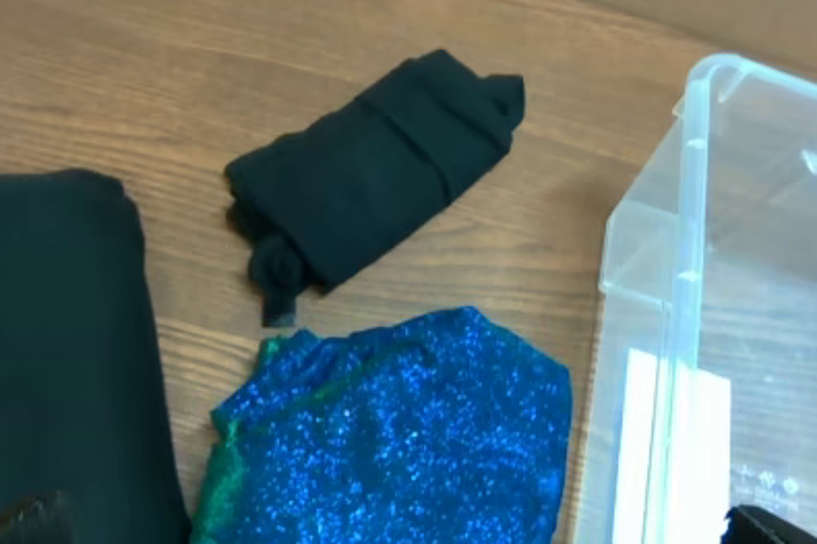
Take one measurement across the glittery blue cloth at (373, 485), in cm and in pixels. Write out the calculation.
Physical size ≈ 17.5 cm
Endpoints: (205, 485), (561, 485)
Size in the image = 561 - 205 = 356 px
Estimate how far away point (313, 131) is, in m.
0.423
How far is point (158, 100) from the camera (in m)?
0.452
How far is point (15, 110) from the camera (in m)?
0.428
